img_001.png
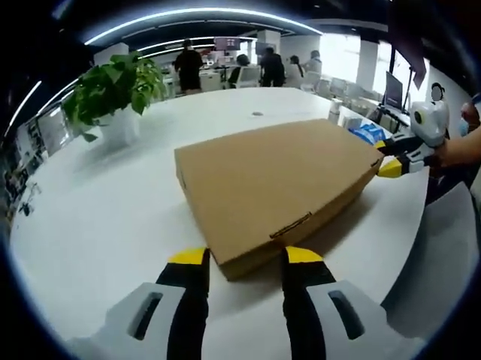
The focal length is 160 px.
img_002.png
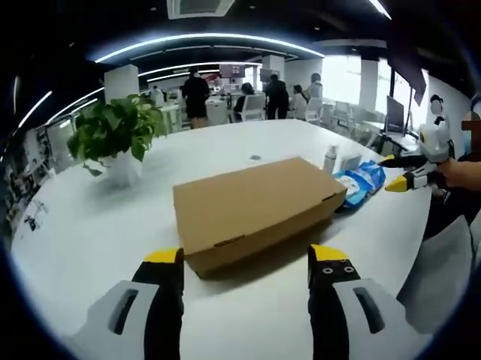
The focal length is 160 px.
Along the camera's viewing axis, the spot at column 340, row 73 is three hundred seventy centimetres out.
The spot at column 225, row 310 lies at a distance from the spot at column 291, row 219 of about seventeen centimetres.
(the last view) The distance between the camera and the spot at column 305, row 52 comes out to four hundred fifteen centimetres.
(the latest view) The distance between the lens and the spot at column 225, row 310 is seventeen centimetres.
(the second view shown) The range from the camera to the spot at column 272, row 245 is twenty-seven centimetres.
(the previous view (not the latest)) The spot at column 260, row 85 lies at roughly two hundred eighty-one centimetres from the camera.
